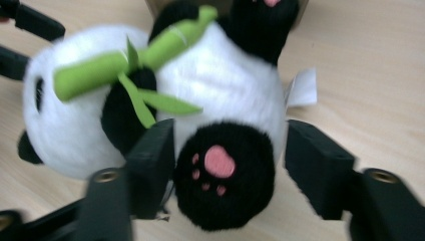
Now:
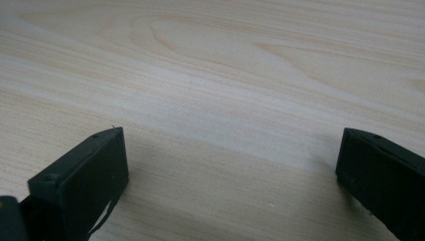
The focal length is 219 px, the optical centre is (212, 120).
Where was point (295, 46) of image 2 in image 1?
[341, 104]
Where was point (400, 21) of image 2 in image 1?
[410, 94]
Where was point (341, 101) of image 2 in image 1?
[364, 138]
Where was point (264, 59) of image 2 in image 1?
[322, 110]
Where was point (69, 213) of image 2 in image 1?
on the gripper
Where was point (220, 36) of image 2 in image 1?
[298, 93]
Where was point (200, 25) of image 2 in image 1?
[287, 86]
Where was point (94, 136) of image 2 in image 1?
on the gripper
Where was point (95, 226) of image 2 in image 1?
on the gripper
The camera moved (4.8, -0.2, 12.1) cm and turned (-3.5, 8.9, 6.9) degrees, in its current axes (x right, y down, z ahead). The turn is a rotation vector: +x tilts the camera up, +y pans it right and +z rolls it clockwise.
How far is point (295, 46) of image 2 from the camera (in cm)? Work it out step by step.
Same point in image 1: (341, 104)
Lens distortion: small
Corrected for the turn = (341, 104) rotated by (3.5, -8.9, -6.9) degrees = (296, 80)
Disparity in y = 80 - 46 = 34 px
Pixels from centre = 80 - 120 = -40 px
Depth = (focal length × move down - pixels from centre × move ahead) / disparity = (219 × (-0.2) - (-40) × 12.1) / 34 = (-43.8 - (-484)) / 34 = 440.2 / 34 = 12.9 cm
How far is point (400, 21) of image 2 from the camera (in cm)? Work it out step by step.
Same point in image 1: (410, 94)
Lens distortion: small
Corrected for the turn = (410, 94) rotated by (3.5, -8.9, -6.9) degrees = (353, 65)
Disparity in x = 353 - 400 = -47 px
Pixels from centre = 353 - 212 = 141 px
Depth = (focal length × move right - pixels from centre × move ahead) / disparity = (219 × 4.8 - 141 × 12.1) / (-47) = (1051.2 - 1706.1) / (-47) = -654.9 / (-47) = 13.9 cm
